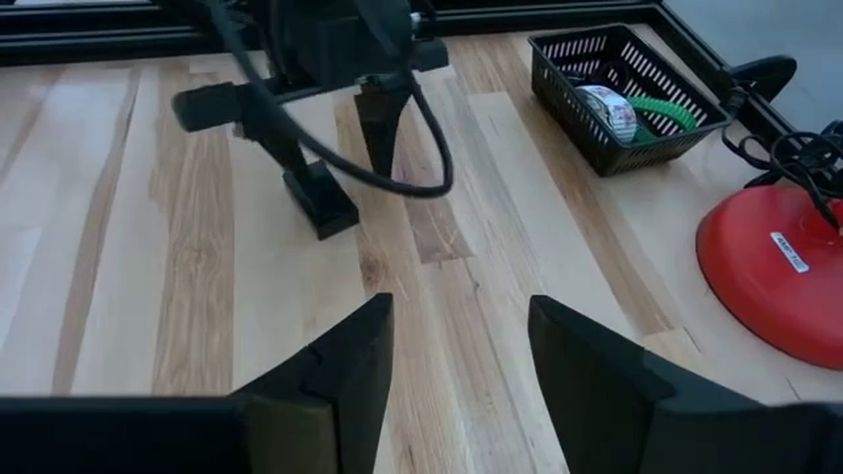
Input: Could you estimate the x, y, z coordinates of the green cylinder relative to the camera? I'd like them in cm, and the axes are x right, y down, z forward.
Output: (20.5, -11.3, 36.6)
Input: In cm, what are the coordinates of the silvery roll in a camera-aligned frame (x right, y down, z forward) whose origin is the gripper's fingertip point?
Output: (13.7, -12.5, 23.4)
